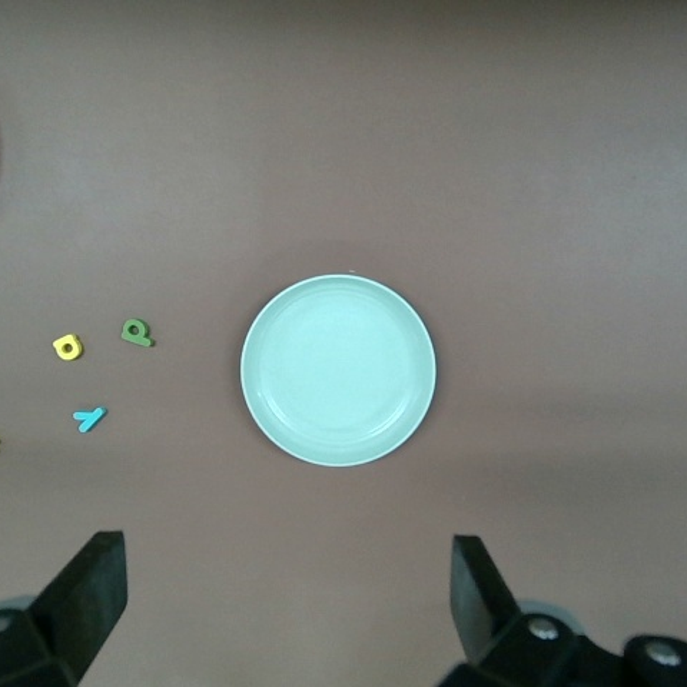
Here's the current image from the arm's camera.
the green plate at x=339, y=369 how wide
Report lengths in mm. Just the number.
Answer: 199
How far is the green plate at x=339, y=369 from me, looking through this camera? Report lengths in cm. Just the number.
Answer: 58.4
